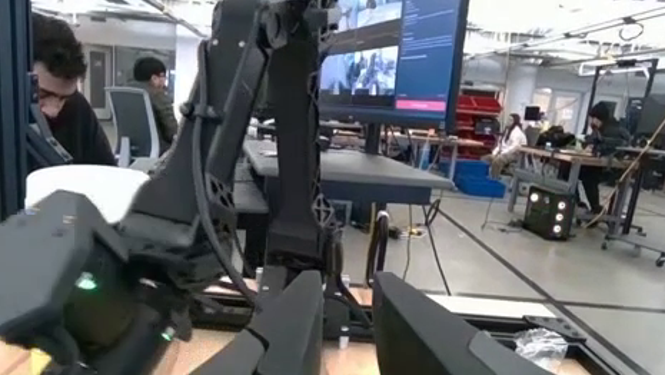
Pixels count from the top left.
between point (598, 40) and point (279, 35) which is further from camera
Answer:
Point (598, 40) is the farther one.
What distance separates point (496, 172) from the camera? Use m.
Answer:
About 5.71m.
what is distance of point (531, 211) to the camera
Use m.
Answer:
Close to 4.91m.
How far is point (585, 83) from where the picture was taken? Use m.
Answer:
The depth is 5.48m.
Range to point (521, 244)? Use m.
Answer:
The camera is 4.42m from point (521, 244).
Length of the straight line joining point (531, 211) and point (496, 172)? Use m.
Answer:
Roughly 0.91m in a straight line.
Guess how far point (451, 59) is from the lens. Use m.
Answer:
It's about 0.87m away.
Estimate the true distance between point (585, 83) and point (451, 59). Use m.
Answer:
About 5.39m, straight-line.
